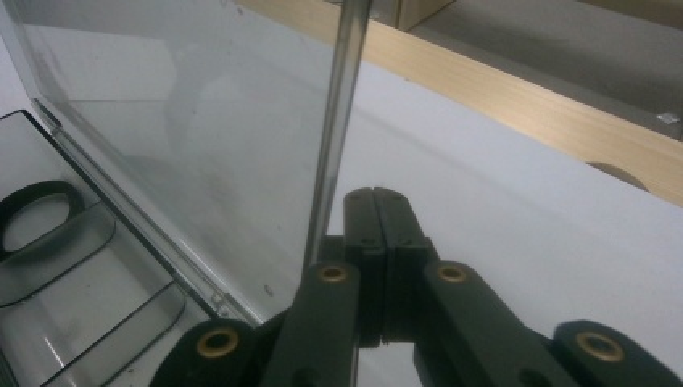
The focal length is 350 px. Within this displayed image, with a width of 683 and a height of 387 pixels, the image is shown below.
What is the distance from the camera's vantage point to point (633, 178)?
0.239 m

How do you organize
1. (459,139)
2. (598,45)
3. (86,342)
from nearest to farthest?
(86,342), (459,139), (598,45)

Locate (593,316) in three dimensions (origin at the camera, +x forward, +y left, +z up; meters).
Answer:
(0.154, -0.112, -0.055)

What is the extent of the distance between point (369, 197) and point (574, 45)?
2.159 metres

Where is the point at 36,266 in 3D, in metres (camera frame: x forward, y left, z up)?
(0.163, 0.143, -0.034)

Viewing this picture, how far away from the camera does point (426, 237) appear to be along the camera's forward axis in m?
0.079

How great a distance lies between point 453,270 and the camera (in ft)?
0.230

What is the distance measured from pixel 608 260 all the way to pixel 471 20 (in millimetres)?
2062

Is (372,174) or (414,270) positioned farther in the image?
(372,174)

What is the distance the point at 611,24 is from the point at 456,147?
7.748ft

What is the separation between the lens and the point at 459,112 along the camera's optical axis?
9.58 inches

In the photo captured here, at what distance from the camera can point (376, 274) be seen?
0.249 ft

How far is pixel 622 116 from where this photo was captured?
1418 millimetres

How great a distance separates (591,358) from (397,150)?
0.570ft

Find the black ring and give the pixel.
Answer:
[31, 207]

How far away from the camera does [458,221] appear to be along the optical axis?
18.5 centimetres

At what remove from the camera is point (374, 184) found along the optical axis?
7.89 inches

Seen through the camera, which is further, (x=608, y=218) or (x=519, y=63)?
(x=519, y=63)
